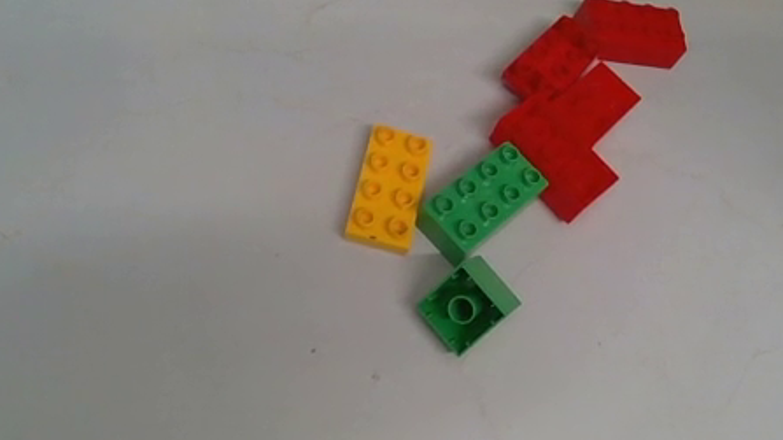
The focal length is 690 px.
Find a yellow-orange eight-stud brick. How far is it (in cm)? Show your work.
Location: (391, 184)
Edge pixels: (359, 181), (420, 196)
Apparent size = sqrt((420 - 359)^2 + (196 - 181)^2) = 63 px
Real size: about 3.0 cm
Distance = focal length * real size / apparent size = 690 * 3.0 / 63 = 32.9 cm
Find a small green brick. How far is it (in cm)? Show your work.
Location: (472, 209)
Edge pixels: (432, 241), (528, 161)
Apparent size = sqrt((528 - 432)^2 + (241 - 161)^2) = 125 px
Real size: about 6.5 cm
Distance = focal length * real size / apparent size = 690 * 6.5 / 125 = 35.9 cm
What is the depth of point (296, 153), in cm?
34.4
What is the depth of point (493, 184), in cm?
34.3
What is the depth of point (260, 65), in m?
0.357
